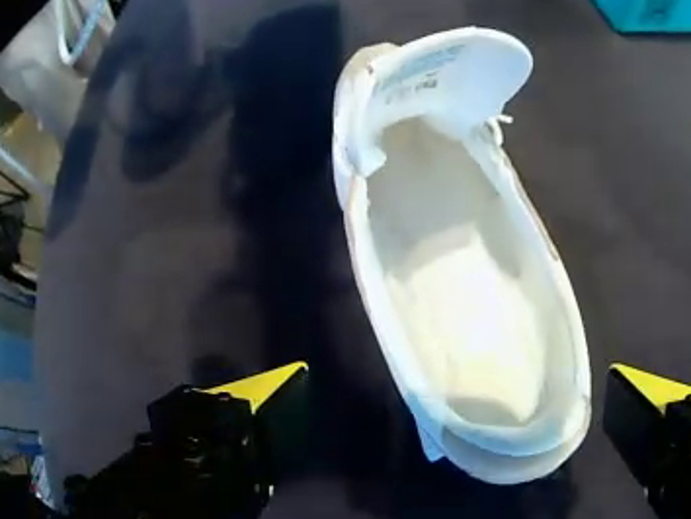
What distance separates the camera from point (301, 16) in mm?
387

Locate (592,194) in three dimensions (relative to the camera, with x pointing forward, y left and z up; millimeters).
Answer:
(248, -172, 45)

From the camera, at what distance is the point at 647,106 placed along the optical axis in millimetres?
258

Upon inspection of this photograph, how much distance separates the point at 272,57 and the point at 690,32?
44.3 cm

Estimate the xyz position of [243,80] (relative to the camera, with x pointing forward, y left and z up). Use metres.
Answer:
(0.368, 0.109, 0.167)

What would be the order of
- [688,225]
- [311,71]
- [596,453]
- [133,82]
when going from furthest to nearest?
[133,82] → [311,71] → [688,225] → [596,453]

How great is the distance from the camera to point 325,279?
0.278 m

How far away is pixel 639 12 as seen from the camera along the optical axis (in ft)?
0.847

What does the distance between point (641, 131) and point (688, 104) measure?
0.235 ft

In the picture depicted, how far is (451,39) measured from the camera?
0.352 feet

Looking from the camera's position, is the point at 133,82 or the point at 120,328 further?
the point at 133,82

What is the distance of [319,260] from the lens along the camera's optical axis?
284mm

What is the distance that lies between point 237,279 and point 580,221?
0.809 ft

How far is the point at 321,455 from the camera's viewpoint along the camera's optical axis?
9.51 inches

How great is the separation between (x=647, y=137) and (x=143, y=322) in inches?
17.02

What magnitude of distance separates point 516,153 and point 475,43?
184mm

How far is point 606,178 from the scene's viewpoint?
249 millimetres

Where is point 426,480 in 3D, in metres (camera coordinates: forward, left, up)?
(0.221, -0.040, -0.135)

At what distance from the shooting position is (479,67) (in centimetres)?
12.8

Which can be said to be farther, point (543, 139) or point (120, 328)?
point (120, 328)

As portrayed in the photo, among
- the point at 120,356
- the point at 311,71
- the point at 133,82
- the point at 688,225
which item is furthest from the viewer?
the point at 133,82

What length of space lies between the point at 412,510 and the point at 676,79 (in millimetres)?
417

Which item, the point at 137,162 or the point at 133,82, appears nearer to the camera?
the point at 137,162
